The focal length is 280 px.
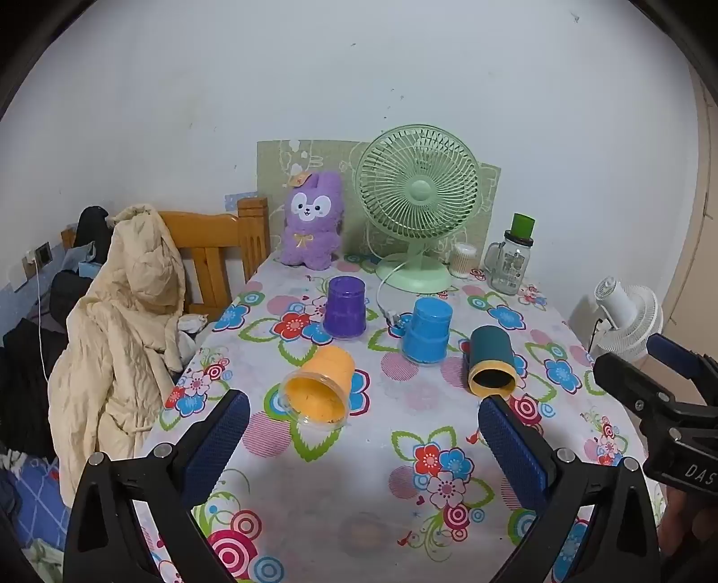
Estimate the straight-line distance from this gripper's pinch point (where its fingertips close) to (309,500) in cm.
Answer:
17.3

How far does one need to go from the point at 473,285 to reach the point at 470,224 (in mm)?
168

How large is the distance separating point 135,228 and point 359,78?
2.106 feet

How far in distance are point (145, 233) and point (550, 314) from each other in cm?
101.2

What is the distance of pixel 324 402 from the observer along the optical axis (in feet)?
1.007

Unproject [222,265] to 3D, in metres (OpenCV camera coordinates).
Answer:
(-0.388, -0.133, 0.689)

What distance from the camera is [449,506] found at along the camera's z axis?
0.699 ft

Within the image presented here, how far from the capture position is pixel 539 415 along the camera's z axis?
0.306 m

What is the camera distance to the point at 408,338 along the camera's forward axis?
0.382 meters

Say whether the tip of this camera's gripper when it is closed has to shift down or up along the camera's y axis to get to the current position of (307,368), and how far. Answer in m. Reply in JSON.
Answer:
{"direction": "down", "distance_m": 0.021}

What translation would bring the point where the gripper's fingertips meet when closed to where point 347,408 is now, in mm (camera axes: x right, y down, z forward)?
(-15, 63, 143)

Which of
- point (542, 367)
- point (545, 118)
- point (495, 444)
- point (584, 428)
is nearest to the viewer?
point (495, 444)

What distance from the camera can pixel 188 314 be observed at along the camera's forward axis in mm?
661

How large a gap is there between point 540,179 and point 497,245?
9.86 inches

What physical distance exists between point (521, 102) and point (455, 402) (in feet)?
2.326

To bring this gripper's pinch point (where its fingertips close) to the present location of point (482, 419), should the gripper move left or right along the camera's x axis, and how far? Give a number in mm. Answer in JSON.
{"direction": "right", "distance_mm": 52}

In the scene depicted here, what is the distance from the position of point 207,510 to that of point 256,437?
10.4 cm

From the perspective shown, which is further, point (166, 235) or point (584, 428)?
point (166, 235)

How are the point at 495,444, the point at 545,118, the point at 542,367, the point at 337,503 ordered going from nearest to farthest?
the point at 495,444, the point at 337,503, the point at 542,367, the point at 545,118

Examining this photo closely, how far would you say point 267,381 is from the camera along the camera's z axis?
1.095 feet

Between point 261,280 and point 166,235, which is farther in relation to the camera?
point 166,235

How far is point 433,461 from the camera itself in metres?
0.259

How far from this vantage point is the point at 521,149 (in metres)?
0.521

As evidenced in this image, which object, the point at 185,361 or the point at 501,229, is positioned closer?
the point at 185,361

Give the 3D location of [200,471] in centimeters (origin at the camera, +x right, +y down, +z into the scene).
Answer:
(-5.0, 4.9, 6.5)

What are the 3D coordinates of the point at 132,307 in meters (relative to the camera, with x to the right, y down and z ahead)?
(-0.589, -0.014, 0.525)

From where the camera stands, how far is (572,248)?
0.656 m
